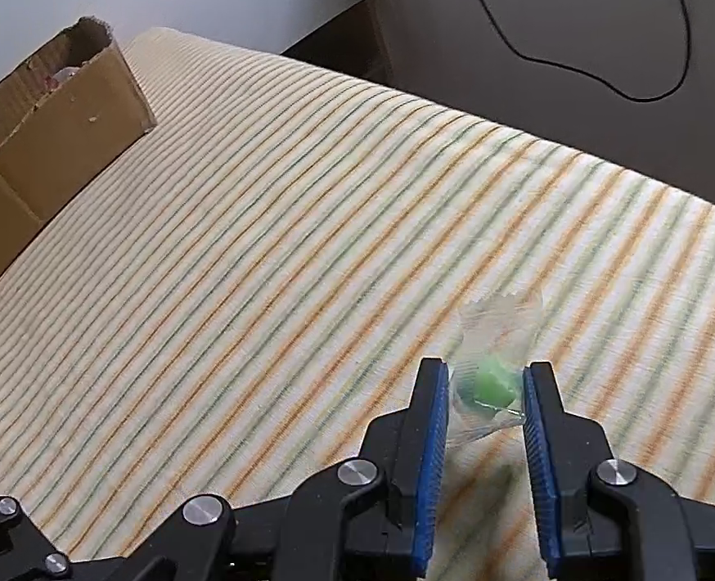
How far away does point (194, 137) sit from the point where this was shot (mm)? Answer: Around 267 millimeters.
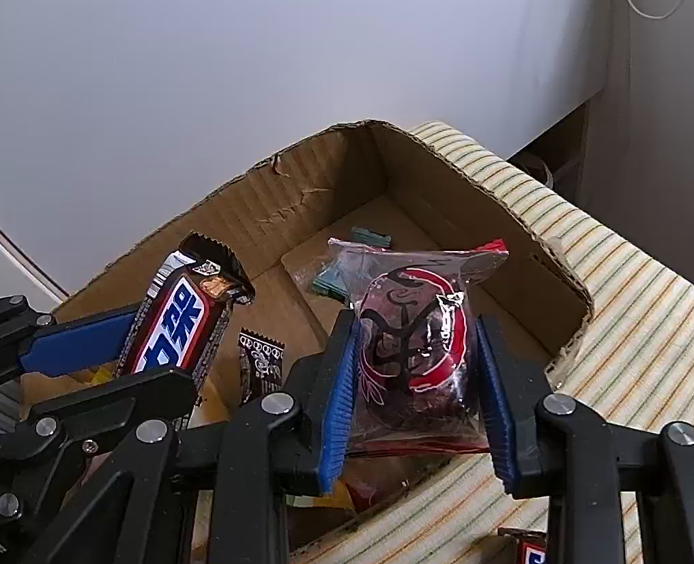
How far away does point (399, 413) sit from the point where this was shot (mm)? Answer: Around 102 millimeters.
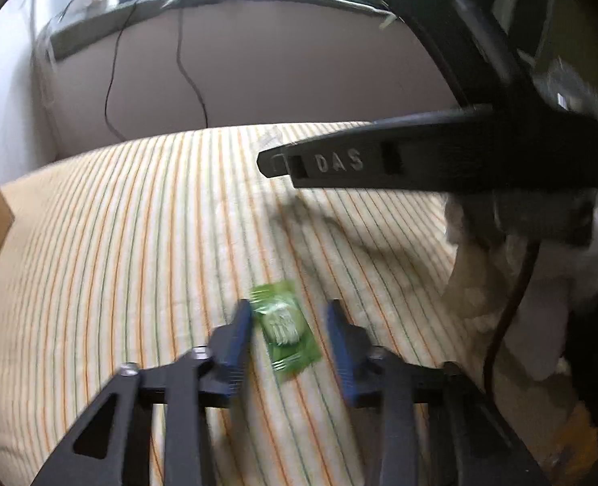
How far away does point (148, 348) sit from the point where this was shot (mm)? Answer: Around 108 millimeters.
